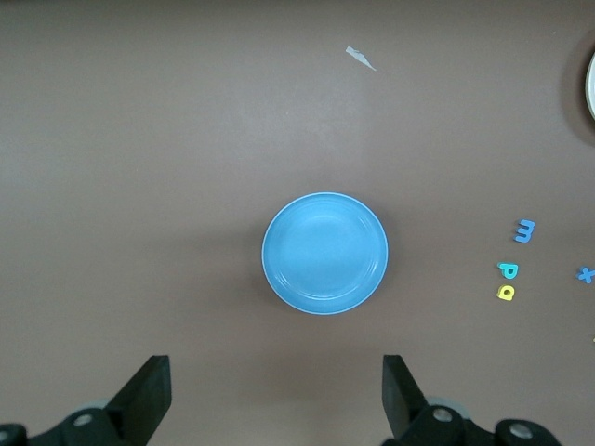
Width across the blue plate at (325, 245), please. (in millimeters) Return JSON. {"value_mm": 195}
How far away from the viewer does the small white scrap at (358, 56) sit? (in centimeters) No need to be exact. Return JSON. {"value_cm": 54}
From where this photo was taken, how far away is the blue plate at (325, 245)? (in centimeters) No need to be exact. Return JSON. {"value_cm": 58}
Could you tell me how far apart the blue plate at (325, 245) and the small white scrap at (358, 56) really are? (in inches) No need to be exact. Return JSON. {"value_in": 12}
